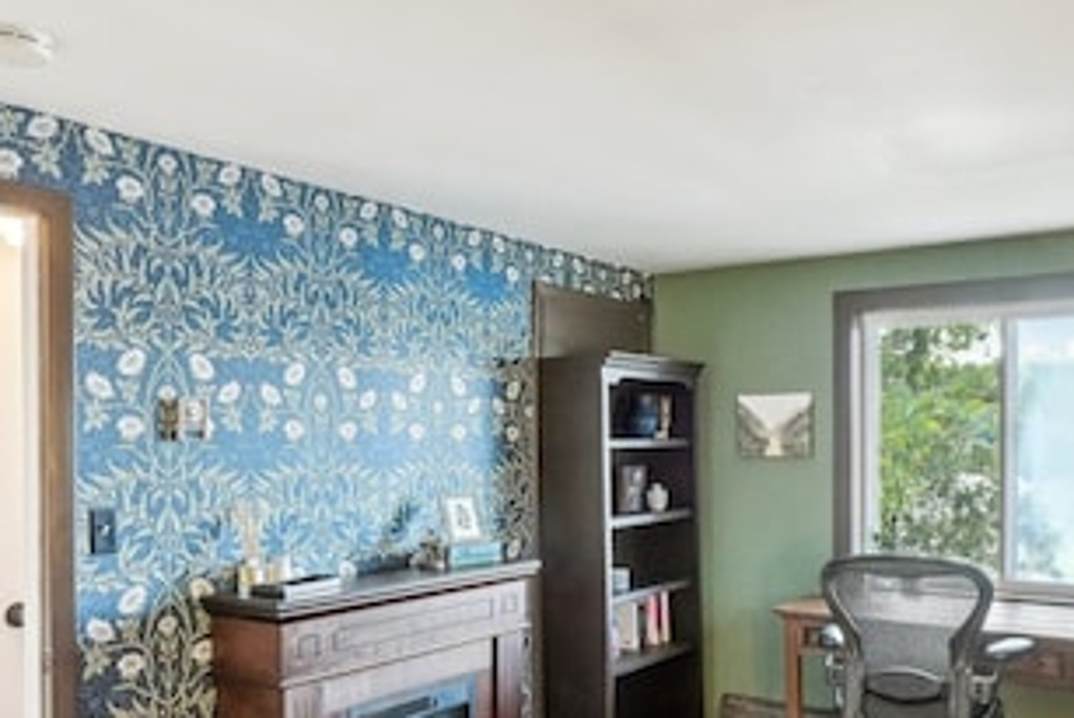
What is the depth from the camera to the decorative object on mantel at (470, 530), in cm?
365.4
